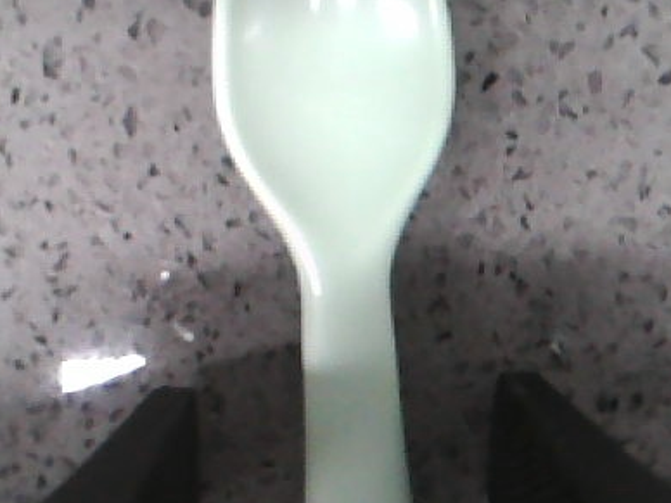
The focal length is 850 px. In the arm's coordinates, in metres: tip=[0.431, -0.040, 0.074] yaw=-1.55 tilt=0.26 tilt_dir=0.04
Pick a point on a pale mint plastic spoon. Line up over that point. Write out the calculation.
Pale mint plastic spoon: at (332, 59)
Spot straight below the gripper: (342, 439)
Offset right in the picture ≈ -0.002 m
Offset up in the picture ≈ 0.053 m
Picture right, in the arm's axes = (cos(yaw), sin(yaw)) = (cos(-1.55), sin(-1.55)) = (0.021, -1.000)
Picture up, in the arm's axes = (-sin(yaw), cos(yaw)) = (1.000, 0.021)
Move = offset right × picture right + offset up × picture up = -0.002 × (0.021, -1.000) + 0.053 × (1.000, 0.021) = (0.053, 0.003) m
Target = tip + move = (0.431, -0.040) + (0.053, 0.003) = (0.484, -0.037) m
Length of the move = √(0.053² + 0.003²) = 0.053 m
Lined up before the move (within 0.02 m)? 0.053 ≥ 0.02, so no
